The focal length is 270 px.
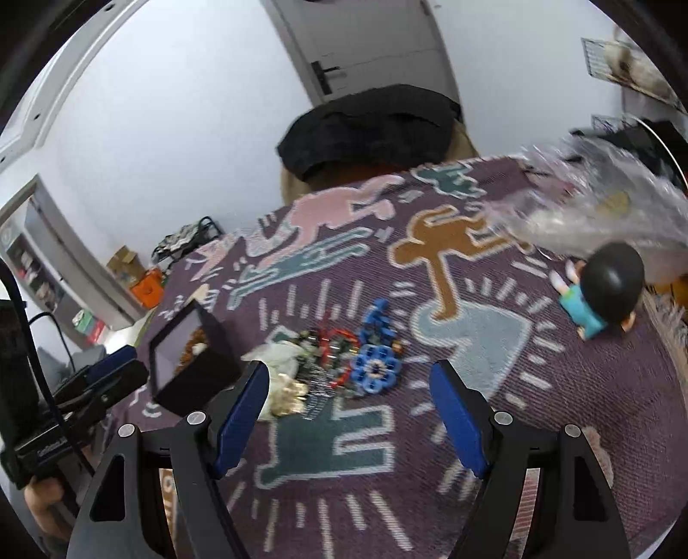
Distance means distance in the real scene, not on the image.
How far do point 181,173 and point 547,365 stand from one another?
6.976 feet

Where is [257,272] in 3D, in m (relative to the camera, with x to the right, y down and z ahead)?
(-0.148, -0.038, 0.413)

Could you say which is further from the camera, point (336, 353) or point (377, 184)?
point (377, 184)

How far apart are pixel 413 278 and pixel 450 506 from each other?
0.228m

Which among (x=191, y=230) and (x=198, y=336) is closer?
(x=198, y=336)

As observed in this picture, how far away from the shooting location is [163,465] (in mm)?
58

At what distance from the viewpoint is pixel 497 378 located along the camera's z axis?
0.599ft

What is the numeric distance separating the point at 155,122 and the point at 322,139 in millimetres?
1623

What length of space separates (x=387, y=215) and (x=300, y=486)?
1.200 feet

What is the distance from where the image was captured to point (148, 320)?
214.0cm

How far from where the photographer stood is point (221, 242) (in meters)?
0.525

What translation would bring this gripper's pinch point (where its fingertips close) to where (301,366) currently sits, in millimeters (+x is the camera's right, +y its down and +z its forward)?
(-46, 32, 121)

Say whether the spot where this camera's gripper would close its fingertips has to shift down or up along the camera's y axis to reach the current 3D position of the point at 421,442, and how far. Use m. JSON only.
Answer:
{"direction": "down", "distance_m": 0.075}

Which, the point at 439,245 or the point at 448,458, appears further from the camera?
the point at 439,245

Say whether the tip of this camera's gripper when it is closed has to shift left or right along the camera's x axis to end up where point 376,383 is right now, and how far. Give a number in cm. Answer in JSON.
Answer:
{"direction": "right", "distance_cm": 2.2}

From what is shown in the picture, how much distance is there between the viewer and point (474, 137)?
4.242 ft

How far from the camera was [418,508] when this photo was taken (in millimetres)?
139

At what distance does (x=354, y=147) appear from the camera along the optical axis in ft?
1.945

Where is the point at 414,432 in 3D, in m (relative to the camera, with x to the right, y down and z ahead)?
(0.051, 0.106, 0.182)

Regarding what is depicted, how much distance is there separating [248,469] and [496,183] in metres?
0.502

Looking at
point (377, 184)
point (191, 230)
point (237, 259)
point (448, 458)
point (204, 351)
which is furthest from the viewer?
point (191, 230)

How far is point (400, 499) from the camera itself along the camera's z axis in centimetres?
14.7

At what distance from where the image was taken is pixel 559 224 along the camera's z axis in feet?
0.606

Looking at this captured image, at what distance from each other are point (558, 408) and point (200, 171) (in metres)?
2.061

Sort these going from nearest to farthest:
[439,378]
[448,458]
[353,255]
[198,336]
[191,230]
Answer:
[439,378] < [448,458] < [198,336] < [353,255] < [191,230]

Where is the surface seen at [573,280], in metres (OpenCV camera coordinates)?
(0.225, -0.015, 0.193)

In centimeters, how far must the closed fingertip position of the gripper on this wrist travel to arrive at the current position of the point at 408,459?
10.4
